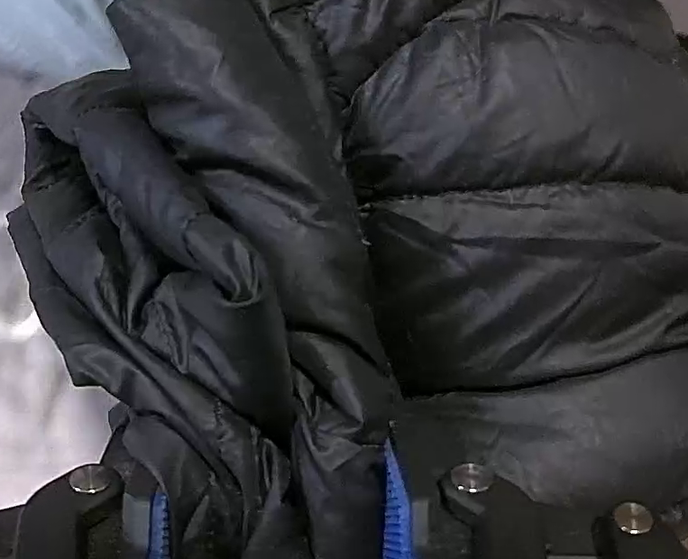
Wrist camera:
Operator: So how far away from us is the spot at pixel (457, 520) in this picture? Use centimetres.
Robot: About 7.5 centimetres.
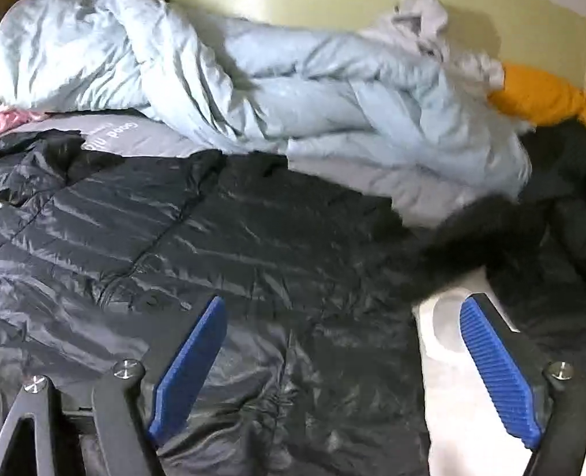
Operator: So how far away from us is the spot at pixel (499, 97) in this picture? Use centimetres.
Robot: About 77.1 centimetres.
